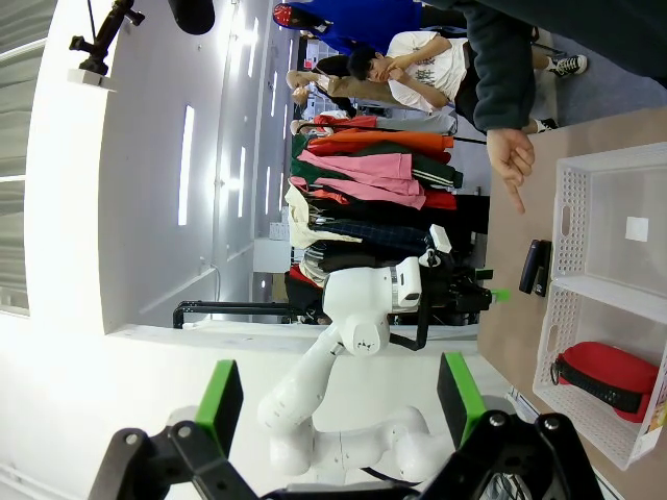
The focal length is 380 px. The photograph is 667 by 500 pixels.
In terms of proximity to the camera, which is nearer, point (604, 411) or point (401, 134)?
point (604, 411)

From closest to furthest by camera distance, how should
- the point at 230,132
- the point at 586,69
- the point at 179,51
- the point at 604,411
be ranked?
1. the point at 604,411
2. the point at 586,69
3. the point at 179,51
4. the point at 230,132

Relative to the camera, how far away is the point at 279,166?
5.782m

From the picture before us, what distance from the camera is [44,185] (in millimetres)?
1641

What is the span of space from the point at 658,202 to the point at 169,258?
111.29 inches

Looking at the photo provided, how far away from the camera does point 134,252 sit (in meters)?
2.146

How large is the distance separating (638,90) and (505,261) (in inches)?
45.40

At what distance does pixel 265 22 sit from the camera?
4.838 meters

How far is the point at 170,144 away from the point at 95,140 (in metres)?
0.961

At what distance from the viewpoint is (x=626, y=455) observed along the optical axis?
1.162 feet

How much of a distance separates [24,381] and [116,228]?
4.132 ft

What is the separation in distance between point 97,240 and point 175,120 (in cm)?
132.7

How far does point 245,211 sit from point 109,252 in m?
2.853

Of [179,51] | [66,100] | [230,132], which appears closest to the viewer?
[66,100]

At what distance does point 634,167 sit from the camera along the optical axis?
0.439 metres

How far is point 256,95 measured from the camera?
16.078ft

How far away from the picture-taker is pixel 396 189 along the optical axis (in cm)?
183.0

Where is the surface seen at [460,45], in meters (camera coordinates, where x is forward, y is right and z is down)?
(1.770, 0.687, -1.154)

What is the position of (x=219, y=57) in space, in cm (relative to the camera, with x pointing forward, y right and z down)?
(349.4, -121.8, -209.6)

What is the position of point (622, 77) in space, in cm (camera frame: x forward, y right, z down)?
(120.8, 130.3, -80.7)

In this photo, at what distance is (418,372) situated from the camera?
186.9 centimetres

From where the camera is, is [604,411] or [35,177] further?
[35,177]

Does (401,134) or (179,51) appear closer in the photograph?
(401,134)
